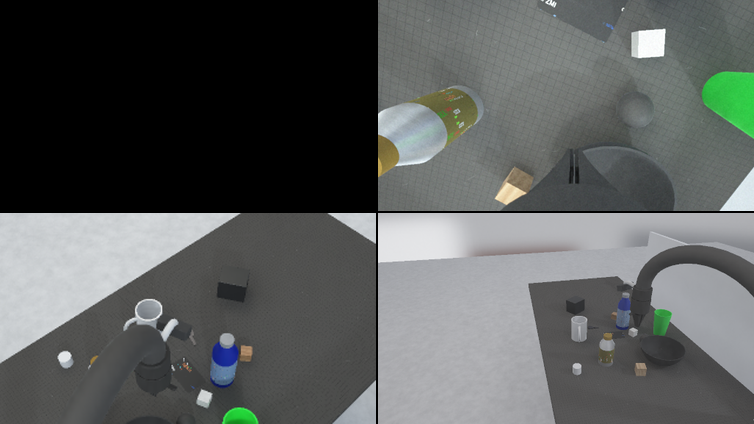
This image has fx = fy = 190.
Advance the TCP 2 cm along its approach direction: would it remain short of the cup located at x=752, y=105? Answer yes or no.
Yes.
The block located at x=514, y=186 sideways from the fingers: how far?
Left: 8 cm.
What horizontal-and-vertical displacement aligns the gripper with the cup located at x=752, y=105?
Right: 15 cm, then up: 3 cm.
In its own camera frame, must the tool tip rise or drop to point straight at the cube located at x=648, y=43?
Up.
Work out how far the gripper fingertips are from the bottle located at x=420, y=128.
13 cm.
I need the approach-axis distance from the fingertips to the cube located at x=648, y=43.
8 cm.
In the wrist-mounted camera's picture, how far above or below the tool's aim does the block located at x=514, y=186 appear?
Down: 9 cm.
